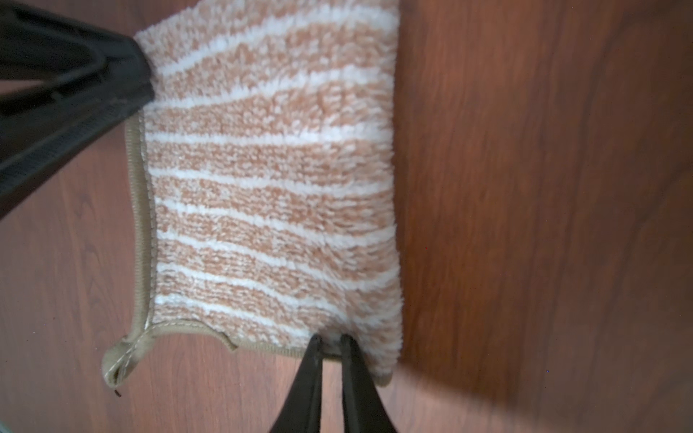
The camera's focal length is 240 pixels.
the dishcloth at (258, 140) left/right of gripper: left
